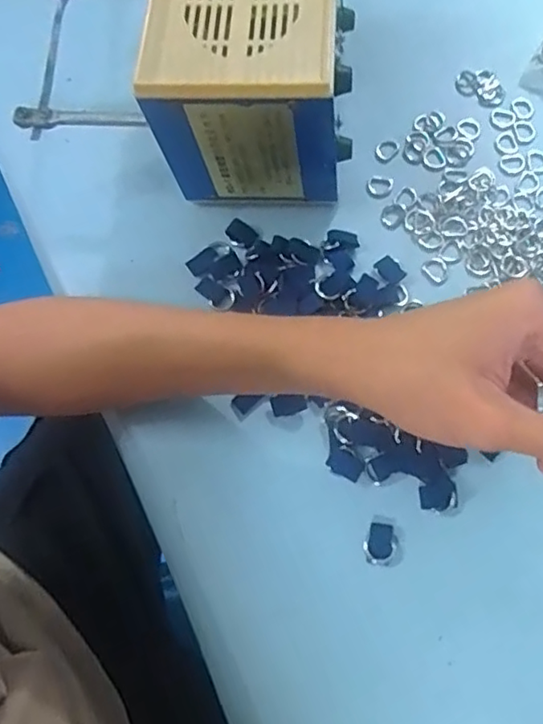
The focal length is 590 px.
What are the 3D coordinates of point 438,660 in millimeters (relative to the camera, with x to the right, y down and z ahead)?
(92, 160, 336)

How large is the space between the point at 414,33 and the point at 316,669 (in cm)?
45.4

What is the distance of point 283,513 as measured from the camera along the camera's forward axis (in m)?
0.366

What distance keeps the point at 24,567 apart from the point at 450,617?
0.384 m

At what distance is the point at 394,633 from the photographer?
344 millimetres

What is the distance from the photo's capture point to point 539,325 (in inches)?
9.79

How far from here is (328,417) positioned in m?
0.374

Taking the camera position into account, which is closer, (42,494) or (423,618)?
(423,618)

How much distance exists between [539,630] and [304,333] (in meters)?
0.210

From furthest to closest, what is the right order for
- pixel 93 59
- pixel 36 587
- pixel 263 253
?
pixel 36 587, pixel 93 59, pixel 263 253

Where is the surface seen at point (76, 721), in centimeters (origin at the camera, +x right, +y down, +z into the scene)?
(-13.9, 25.8, 48.1)

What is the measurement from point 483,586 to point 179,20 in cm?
36.5

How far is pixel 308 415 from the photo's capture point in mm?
377

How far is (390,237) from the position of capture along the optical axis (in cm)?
40.4

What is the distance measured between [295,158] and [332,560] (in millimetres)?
243

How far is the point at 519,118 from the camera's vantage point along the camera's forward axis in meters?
0.415

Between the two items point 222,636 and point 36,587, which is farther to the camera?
point 36,587

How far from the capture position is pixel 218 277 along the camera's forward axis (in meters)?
0.411

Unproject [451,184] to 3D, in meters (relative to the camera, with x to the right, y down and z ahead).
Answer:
(0.130, -0.129, 0.408)

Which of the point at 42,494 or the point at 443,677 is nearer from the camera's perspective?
the point at 443,677

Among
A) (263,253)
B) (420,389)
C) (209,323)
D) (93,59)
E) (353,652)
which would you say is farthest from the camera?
(93,59)

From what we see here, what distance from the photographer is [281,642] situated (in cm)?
35.1

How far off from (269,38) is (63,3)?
0.199 m
